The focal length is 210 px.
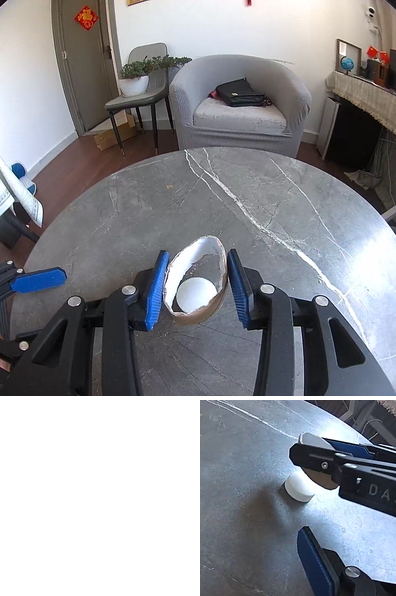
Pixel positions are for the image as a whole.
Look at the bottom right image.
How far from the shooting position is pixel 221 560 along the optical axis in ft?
0.417

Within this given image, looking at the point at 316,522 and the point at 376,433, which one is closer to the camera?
the point at 316,522

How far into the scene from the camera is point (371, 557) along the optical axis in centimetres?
20.1

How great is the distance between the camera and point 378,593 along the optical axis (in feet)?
0.266

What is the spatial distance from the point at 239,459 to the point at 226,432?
43 millimetres

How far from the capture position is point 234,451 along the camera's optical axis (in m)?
0.197

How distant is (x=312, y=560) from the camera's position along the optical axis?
0.327 ft

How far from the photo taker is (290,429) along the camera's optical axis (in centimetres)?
27.9

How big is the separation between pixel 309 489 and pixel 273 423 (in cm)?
12.2

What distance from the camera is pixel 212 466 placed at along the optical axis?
170 millimetres

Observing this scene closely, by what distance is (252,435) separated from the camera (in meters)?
0.229

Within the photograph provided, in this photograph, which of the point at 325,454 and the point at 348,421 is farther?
the point at 348,421

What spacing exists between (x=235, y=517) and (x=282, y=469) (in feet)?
0.277

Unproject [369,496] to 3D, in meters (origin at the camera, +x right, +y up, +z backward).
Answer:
(0.037, 0.000, -0.105)

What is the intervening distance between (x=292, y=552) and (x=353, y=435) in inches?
11.75

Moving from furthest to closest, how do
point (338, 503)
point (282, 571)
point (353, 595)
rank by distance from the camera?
point (338, 503), point (282, 571), point (353, 595)

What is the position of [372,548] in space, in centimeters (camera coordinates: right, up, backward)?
(8.1, -5.3, -21.0)

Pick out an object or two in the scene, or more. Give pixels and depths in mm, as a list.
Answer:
- white cup (297, 489): 195 mm
